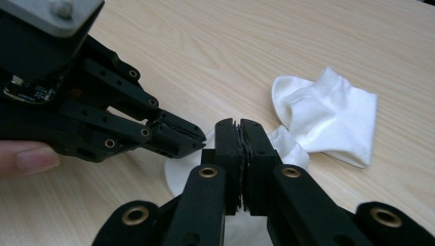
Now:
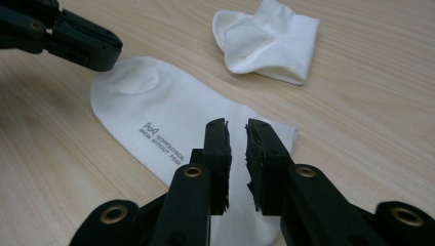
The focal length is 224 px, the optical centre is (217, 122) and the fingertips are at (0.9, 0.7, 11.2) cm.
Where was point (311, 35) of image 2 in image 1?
[371, 113]
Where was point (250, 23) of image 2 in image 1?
[312, 96]
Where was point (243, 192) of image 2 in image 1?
out of view
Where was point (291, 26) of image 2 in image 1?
[350, 100]
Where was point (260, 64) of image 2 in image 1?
[324, 145]
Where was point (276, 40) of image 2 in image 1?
[336, 116]
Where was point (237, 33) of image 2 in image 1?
[303, 110]
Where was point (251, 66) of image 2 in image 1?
[314, 145]
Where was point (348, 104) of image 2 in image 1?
[414, 195]
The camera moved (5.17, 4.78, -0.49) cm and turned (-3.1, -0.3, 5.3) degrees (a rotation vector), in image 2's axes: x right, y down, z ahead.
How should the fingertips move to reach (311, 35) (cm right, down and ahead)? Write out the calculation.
Match in image 1: (371, 113)
Lens distortion: small
With the camera's turn undone = (371, 113) rotated by (3.1, 0.3, -5.3) degrees = (372, 86)
Disparity in x = 372 - 311 = 61 px
Pixels from centre = 372 - 217 = 155 px
Depth = (focal length * move right - pixels from centre * move ahead) / disparity = (224 * 5.17 - 155 * (-0.49)) / 61 = (1158.08 - (-75.95)) / 61 = 1234.03 / 61 = 20.2 cm
Right of the camera = (x - centre x) * depth / focal length = (311 - 217) * 20.2 / 224 = 8.5 cm
Down from the camera = (y - centre y) * depth / focal length = (35 - 122) * 20.2 / 224 = -7.8 cm
From the fingertips = (right, down, depth) - fingertips = (8.5, -7.8, 20.2) - (0.9, 0.7, 11.2) = (7.6, -8.5, 9.0) cm
Is that point where the fingertips would close? no
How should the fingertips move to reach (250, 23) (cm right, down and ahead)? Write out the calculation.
Match in image 1: (312, 96)
Lens distortion: small
With the camera's turn undone = (312, 96) rotated by (3.1, 0.3, -5.3) degrees = (311, 75)
Disparity in x = 311 - 250 = 61 px
Pixels from centre = 311 - 217 = 94 px
Depth = (focal length * move right - pixels from centre * move ahead) / disparity = (224 * 5.17 - 94 * (-0.49)) / 61 = (1158.08 - (-46.06)) / 61 = 1204.14 / 61 = 19.7 cm
Right of the camera: about 3.0 cm
Down from the camera: about -8.9 cm
From the fingertips = (right, down, depth) - fingertips = (3.0, -8.9, 19.7) - (0.9, 0.7, 11.2) = (2.1, -9.6, 8.5) cm
Is that point where the fingertips would close? no
